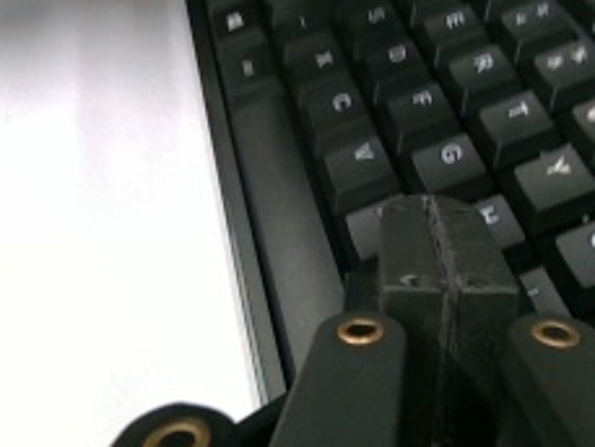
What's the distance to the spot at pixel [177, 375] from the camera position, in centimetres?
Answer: 14.1 cm.
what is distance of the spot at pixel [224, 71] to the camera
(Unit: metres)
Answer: 0.170 m.
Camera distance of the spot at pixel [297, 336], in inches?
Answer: 4.4 in.
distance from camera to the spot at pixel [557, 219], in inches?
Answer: 4.5 in.
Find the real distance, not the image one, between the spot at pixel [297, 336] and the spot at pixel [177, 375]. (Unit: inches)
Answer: 1.7 in.
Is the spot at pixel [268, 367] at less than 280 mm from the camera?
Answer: Yes.
